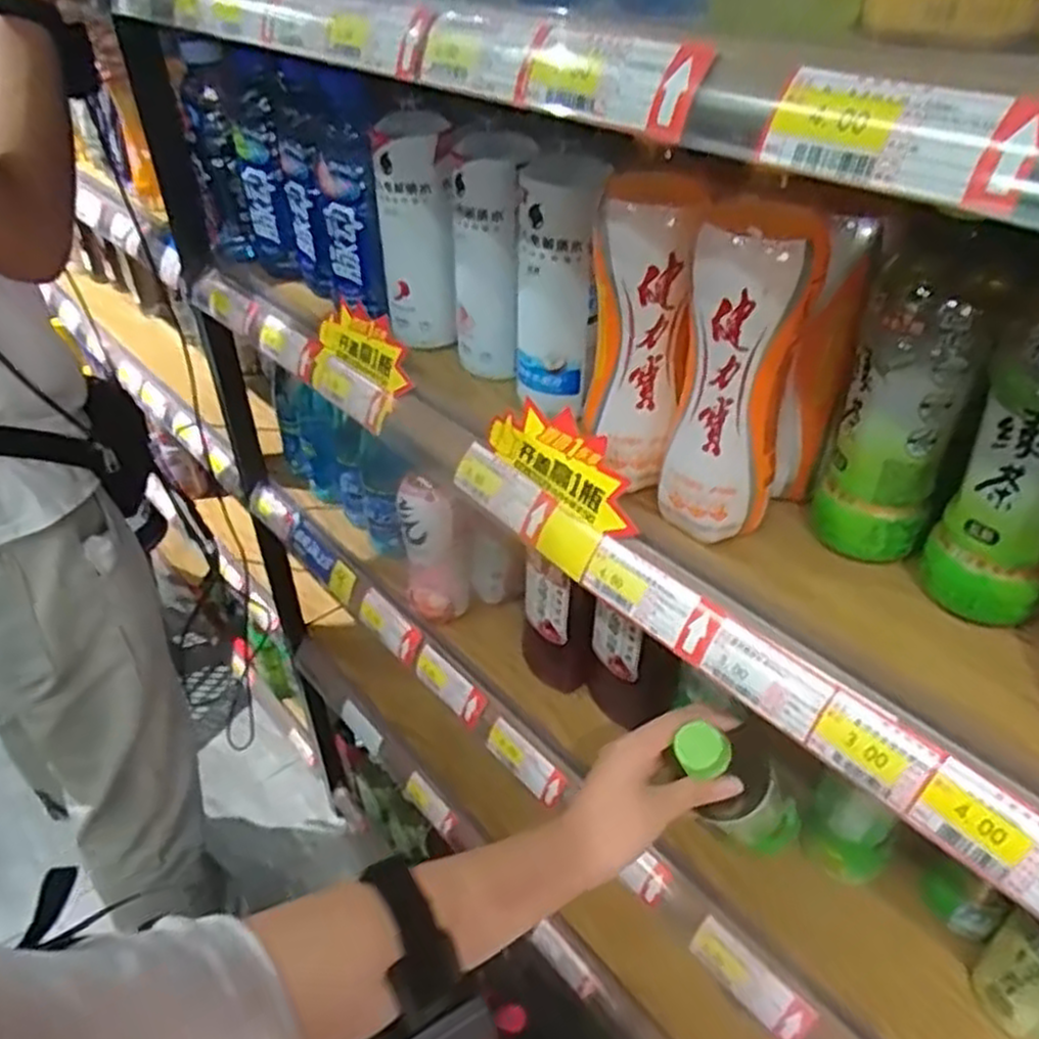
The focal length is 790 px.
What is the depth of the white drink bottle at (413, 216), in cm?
65.9
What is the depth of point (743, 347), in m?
0.423
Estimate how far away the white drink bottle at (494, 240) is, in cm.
62.1
